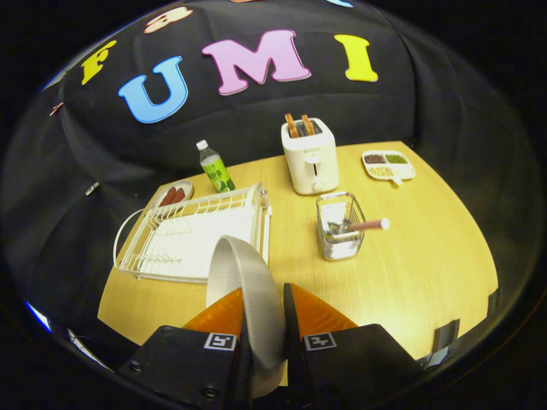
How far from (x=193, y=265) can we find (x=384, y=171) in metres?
0.566

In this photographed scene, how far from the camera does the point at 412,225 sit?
1.040 feet

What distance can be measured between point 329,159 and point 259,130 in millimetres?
393

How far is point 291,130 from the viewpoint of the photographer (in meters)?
0.417

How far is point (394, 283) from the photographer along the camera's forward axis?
0.795 feet

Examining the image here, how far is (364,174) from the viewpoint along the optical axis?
1.570 ft

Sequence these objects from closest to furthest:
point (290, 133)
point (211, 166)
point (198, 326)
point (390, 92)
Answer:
point (198, 326) < point (290, 133) < point (211, 166) < point (390, 92)

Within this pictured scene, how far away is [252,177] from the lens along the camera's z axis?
60.7cm

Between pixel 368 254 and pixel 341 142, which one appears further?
pixel 341 142

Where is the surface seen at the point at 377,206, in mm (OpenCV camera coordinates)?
(239, 3, 383)

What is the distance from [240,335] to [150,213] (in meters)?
0.572

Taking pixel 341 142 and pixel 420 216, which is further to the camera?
pixel 341 142

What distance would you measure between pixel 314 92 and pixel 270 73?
180mm

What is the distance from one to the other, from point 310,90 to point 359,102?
20.6cm

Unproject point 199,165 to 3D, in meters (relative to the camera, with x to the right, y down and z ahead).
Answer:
(-0.326, -0.201, 0.768)

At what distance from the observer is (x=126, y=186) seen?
77.7 cm

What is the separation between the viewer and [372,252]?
0.995ft

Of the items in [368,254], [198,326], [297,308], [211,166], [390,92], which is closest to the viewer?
[198,326]

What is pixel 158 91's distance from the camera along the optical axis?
0.482 metres

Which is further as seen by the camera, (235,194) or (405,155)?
(405,155)

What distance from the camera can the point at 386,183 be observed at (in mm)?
433

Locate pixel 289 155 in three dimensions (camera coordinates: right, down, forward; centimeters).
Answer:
(3.6, -12.7, 40.2)

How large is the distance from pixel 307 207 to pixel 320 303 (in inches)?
13.85
